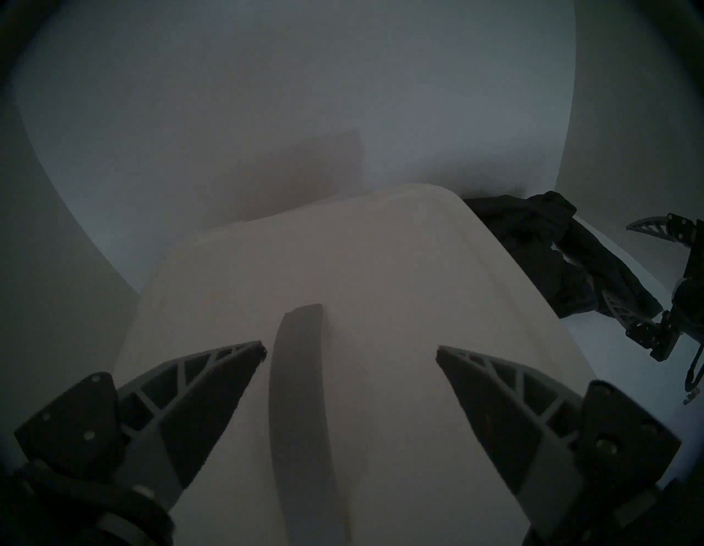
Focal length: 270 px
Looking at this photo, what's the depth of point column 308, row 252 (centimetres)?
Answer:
about 22.7 centimetres
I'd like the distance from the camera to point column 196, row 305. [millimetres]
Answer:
about 202 millimetres
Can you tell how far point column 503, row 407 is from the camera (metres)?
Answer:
about 0.070 metres
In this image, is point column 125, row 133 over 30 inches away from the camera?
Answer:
no
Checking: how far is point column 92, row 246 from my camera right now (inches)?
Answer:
about 15.1 inches
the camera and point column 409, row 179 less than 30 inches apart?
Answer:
yes
